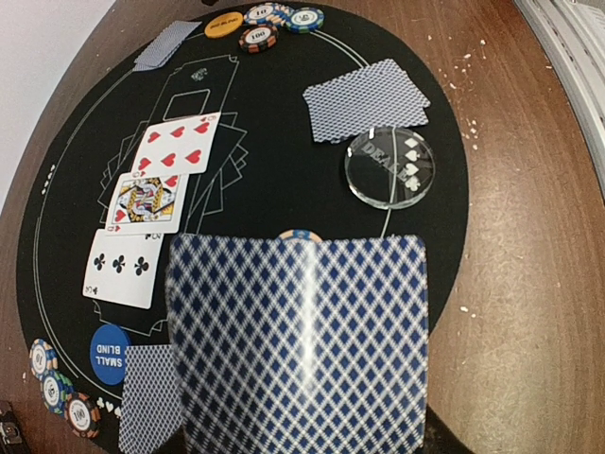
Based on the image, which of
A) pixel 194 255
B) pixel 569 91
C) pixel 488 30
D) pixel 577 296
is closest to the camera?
pixel 194 255

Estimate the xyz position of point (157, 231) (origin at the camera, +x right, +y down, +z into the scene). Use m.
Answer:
(-0.120, -0.004, 0.230)

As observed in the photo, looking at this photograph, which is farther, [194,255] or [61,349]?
[61,349]

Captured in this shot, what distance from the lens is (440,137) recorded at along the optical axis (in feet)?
0.68

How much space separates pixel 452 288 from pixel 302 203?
4.31 inches

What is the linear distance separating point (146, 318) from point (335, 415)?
19.6 cm

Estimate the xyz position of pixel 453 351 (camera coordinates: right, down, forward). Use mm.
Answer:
(83, 67, 165)

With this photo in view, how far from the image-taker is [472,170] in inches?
7.76

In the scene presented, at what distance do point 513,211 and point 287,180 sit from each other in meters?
0.16

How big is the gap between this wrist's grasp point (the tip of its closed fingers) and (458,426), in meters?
0.12

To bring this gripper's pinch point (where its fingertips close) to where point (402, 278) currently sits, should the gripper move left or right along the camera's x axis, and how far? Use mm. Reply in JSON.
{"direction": "right", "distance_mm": 19}

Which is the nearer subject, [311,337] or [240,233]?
[311,337]

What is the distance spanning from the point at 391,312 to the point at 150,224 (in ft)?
0.73

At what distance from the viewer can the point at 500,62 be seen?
0.731 feet

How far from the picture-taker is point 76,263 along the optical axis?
0.24 metres

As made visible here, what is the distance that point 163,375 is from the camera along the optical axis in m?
0.19

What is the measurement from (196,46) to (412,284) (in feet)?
1.20

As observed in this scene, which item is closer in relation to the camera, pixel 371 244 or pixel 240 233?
pixel 371 244

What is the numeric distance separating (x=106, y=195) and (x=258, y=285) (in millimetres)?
274

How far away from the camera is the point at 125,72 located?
12.94 inches

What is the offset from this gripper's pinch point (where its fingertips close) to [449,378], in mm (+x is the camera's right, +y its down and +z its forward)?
(79, 29, 67)

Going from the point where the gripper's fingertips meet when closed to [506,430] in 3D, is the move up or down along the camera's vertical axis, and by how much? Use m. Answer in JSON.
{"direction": "down", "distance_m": 0.063}

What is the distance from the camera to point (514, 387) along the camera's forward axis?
14.9 centimetres

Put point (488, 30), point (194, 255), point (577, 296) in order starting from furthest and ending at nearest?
point (488, 30)
point (577, 296)
point (194, 255)

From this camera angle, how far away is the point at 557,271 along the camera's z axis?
0.16 metres

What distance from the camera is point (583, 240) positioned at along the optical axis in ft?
0.54

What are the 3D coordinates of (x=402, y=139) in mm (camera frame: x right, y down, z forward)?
(63, -67, 207)
